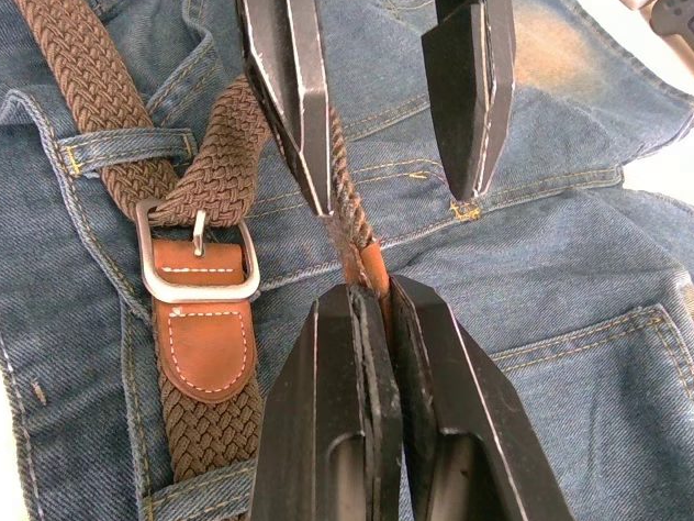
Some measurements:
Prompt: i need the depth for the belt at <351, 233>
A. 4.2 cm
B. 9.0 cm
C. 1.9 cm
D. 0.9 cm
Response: B. 9.0 cm

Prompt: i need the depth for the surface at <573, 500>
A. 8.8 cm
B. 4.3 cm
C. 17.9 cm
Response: C. 17.9 cm

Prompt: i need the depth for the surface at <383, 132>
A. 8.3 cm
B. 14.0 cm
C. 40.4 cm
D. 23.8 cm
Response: D. 23.8 cm

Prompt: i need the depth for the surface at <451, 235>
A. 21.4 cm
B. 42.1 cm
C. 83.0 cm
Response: A. 21.4 cm

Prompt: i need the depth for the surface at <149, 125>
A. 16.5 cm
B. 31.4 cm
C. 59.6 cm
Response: A. 16.5 cm

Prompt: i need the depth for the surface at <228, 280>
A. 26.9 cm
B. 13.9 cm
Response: B. 13.9 cm

